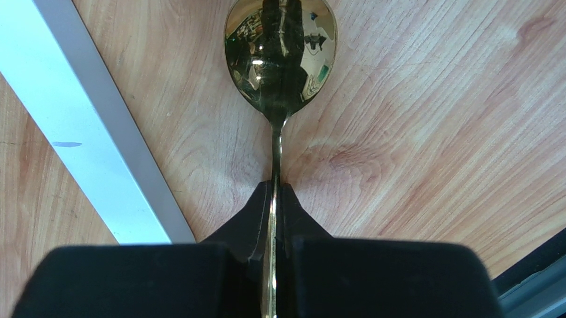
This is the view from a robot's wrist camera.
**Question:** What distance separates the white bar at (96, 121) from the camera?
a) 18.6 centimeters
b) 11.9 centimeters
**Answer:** b)

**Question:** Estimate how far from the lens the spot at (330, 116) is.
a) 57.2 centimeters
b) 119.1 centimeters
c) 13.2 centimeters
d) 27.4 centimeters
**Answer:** c)

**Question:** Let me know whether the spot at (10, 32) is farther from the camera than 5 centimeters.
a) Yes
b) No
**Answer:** a)

